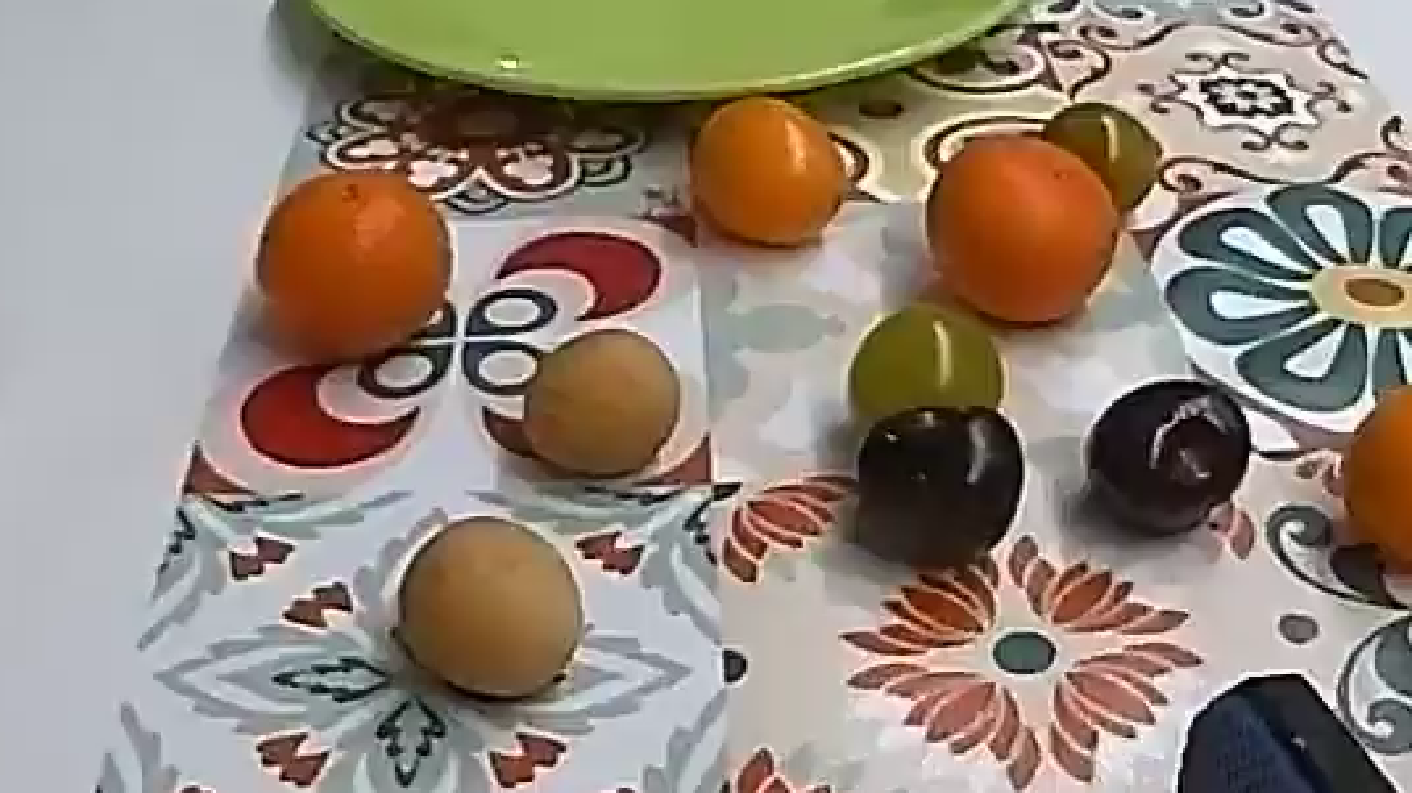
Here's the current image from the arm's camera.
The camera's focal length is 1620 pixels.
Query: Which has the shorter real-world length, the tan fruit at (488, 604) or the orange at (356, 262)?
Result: the tan fruit
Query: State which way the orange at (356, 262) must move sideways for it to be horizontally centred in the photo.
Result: right
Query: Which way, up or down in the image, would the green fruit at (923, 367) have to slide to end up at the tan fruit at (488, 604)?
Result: down
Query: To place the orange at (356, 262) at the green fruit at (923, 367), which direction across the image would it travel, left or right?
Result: right
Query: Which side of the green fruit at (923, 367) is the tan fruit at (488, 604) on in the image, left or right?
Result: left
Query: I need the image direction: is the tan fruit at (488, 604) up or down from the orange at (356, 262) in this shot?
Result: down
